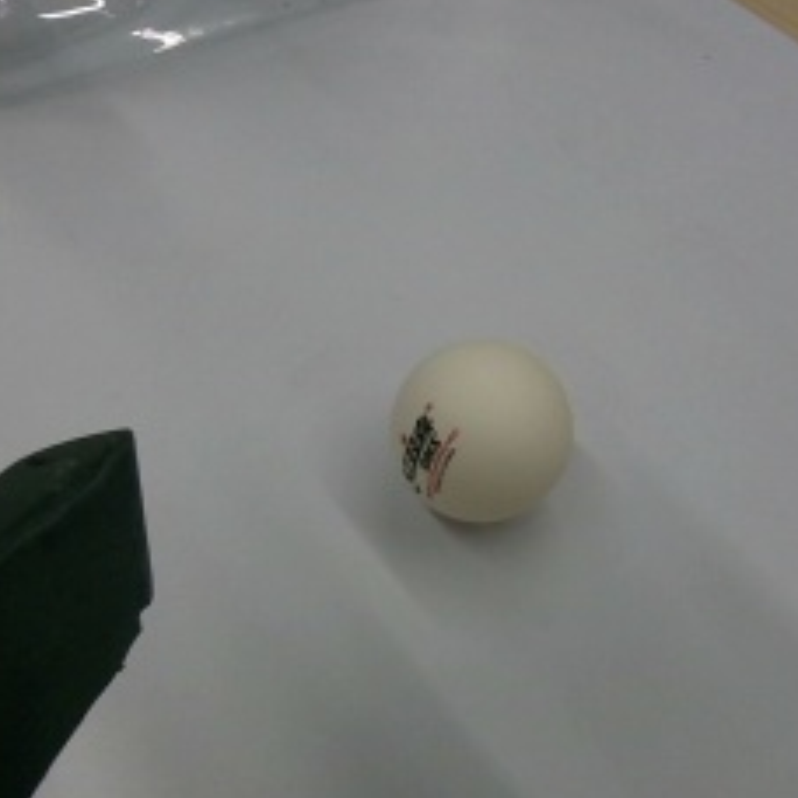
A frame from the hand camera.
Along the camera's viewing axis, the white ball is 15.0 centimeters out.
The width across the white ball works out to 3.7 centimeters.
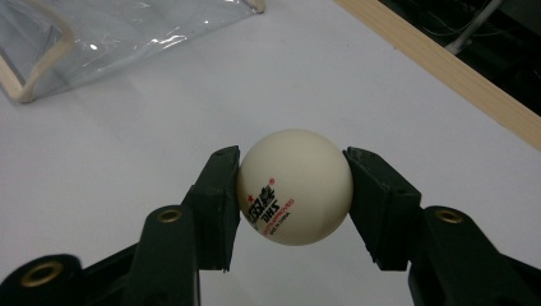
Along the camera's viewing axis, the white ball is 7.4 centimeters out.
